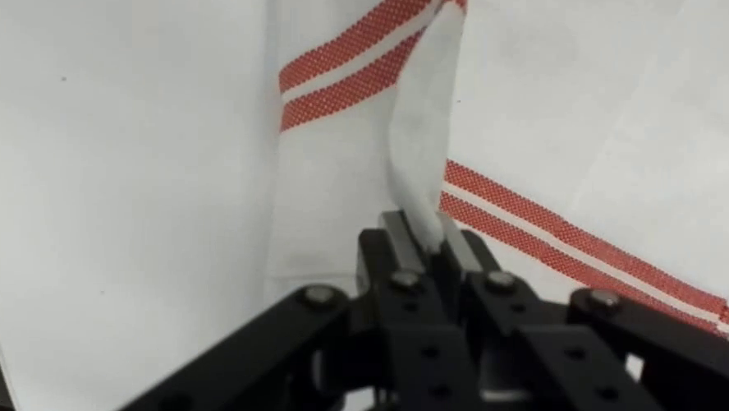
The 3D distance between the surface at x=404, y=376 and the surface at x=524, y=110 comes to 22.1 cm.
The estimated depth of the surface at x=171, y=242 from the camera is 25.8 cm.
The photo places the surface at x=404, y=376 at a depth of 9.5 cm.
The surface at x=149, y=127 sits 23.9 cm from the camera.
